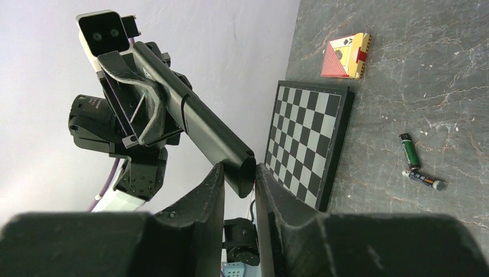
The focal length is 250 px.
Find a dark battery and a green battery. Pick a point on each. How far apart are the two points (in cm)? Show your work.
Dark battery: at (435, 184), depth ≈ 24.5 cm
Green battery: at (408, 145), depth ≈ 28.2 cm
Offset across the image ≈ 3.8 cm
Depth offset = 28.2 - 24.5 = 3.7 cm
Distance = √(offset across the image² + depth offset²) = √(3.8² + 3.7²) = 5.3 cm
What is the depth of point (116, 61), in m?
0.245
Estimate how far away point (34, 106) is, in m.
0.658
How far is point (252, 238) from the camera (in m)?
0.526
